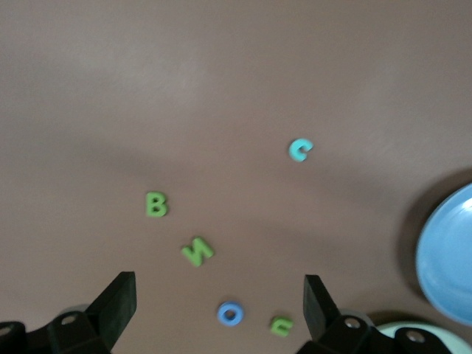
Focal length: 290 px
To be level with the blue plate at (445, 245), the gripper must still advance 19.3 cm.
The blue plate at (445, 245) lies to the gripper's right.
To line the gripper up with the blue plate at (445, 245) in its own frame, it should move 27.2 cm to the right and 3.7 cm down.
